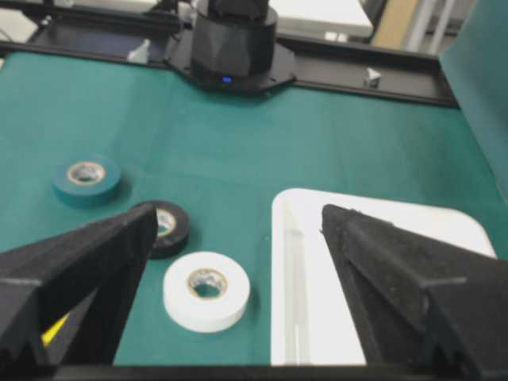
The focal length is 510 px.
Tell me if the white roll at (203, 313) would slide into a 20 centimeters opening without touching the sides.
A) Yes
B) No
A
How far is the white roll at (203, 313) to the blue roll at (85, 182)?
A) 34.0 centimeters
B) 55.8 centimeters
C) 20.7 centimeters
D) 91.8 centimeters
C
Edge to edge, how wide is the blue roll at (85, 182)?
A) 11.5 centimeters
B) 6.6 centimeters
B
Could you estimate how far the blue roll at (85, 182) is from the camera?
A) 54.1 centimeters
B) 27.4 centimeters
A
